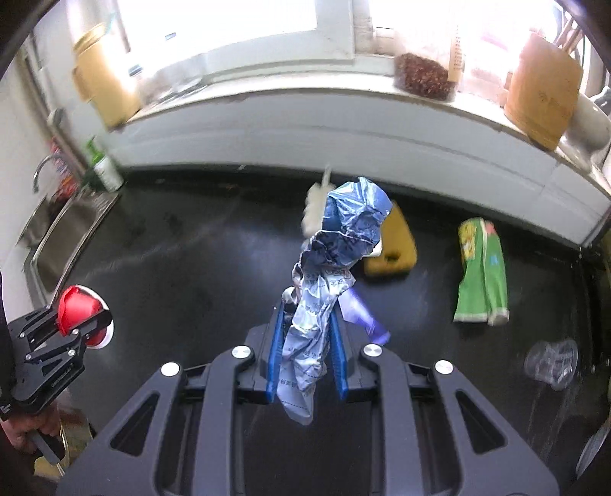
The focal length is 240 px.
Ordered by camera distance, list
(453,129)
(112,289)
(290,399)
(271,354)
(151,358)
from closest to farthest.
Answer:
1. (271,354)
2. (290,399)
3. (453,129)
4. (151,358)
5. (112,289)

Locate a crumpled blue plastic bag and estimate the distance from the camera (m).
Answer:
[328, 274], 0.126 m

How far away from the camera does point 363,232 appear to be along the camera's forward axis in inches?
4.98

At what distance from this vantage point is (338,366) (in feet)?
0.25

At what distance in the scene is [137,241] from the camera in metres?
0.37

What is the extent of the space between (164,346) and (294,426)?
195mm

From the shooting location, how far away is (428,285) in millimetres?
264

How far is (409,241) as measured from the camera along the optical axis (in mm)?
269

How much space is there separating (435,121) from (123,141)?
647mm

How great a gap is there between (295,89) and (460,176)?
9.59 inches

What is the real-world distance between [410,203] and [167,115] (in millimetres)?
442

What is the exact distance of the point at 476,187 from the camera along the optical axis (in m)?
0.26

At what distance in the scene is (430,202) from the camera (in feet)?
0.97

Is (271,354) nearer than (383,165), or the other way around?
(271,354)

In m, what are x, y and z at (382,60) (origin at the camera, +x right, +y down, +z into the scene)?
(0.106, -0.270, 0.236)

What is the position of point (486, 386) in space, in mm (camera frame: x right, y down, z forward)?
(211, 159, 180)

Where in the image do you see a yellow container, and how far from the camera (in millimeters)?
(393, 248), 267 millimeters

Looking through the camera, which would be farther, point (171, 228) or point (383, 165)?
point (171, 228)

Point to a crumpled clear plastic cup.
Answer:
(552, 362)

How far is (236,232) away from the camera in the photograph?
0.34 m
